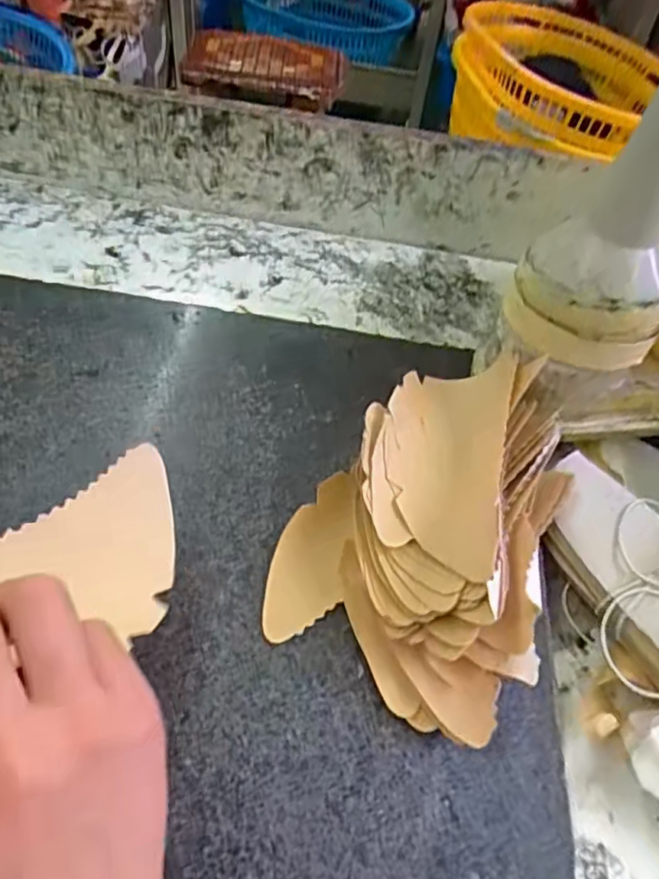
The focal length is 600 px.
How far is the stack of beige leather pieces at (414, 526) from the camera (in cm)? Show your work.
Endpoints: (414, 372), (417, 730)
Physical span ≈ 19.9 cm
Apparent span = √((417 − 414)² + (730 − 372)²) = 358 px
Depth = focal length × physical span ÷ apparent span = 600 × 19.9 ÷ 358 = 33.4 cm
